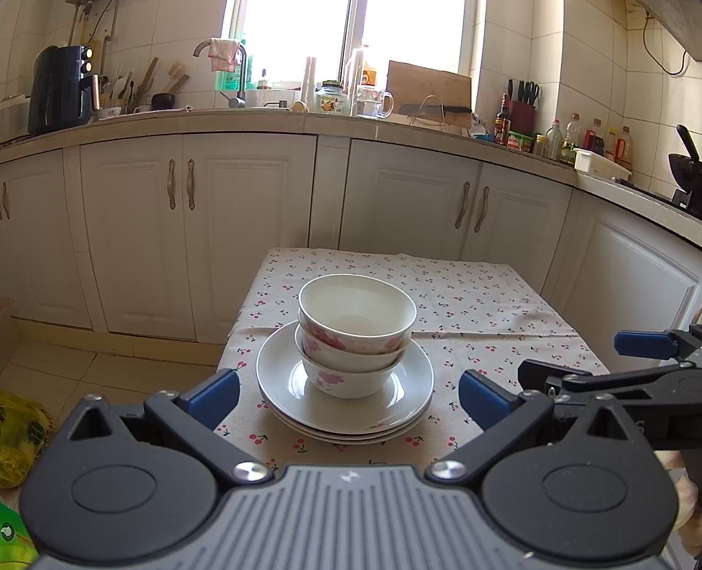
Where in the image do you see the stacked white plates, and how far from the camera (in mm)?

column 399, row 396, 327 millimeters

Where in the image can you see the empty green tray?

Empty green tray not visible.

